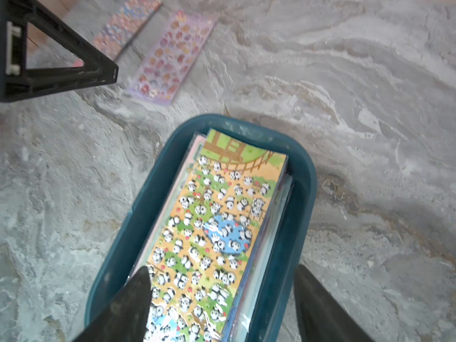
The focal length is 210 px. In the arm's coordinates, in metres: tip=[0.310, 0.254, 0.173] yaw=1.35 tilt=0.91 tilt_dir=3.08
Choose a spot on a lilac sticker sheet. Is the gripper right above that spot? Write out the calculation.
Lilac sticker sheet: at (174, 55)
Spot straight below the gripper: (249, 270)
Offset right in the picture ≈ -0.129 m
Offset up in the picture ≈ 0.337 m
Picture right, in the arm's axes = (cos(yaw), sin(yaw)) = (cos(1.35), sin(1.35)) = (0.219, 0.976)
Picture up, in the arm's axes = (-sin(yaw), cos(yaw)) = (-0.976, 0.219)
Move = offset right × picture right + offset up × picture up = -0.129 × (0.219, 0.976) + 0.337 × (-0.976, 0.219) = (-0.357, -0.052) m
New position = tip + move = (0.310, 0.254) + (-0.357, -0.052) = (-0.047, 0.202) m
Distance to move = √((-0.357)² + (-0.052)²) = 0.361 m
Lined up (within 0.02 m)? 0.361 ≥ 0.02, so no
